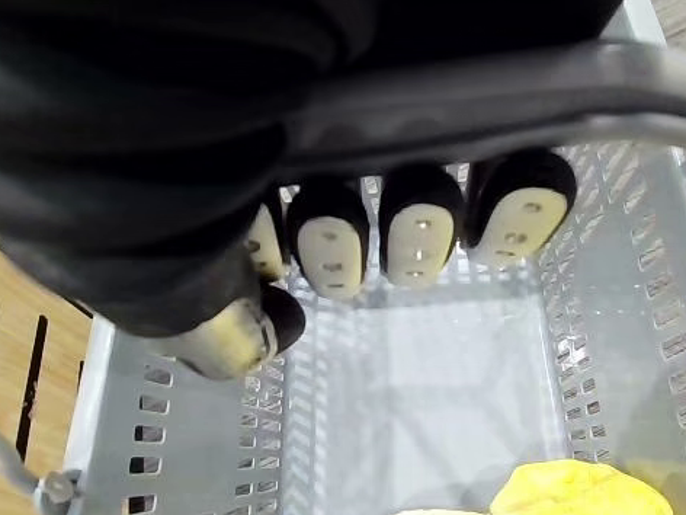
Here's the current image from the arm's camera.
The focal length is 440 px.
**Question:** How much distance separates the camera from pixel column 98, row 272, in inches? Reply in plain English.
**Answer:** Pixel column 98, row 272 is at a depth of 2.4 in.

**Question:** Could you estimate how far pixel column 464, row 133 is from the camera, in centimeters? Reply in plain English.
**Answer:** From the lens, pixel column 464, row 133 is about 6.9 cm away.

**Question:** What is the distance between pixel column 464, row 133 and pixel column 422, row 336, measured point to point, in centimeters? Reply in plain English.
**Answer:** Pixel column 464, row 133 and pixel column 422, row 336 are 29.2 cm apart.

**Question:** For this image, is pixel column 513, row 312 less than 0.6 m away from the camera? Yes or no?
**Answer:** yes

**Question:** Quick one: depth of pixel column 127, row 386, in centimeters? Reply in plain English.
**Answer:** Looking through the camera, pixel column 127, row 386 is about 18.3 cm away.

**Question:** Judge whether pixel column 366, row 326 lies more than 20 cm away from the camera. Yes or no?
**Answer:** yes

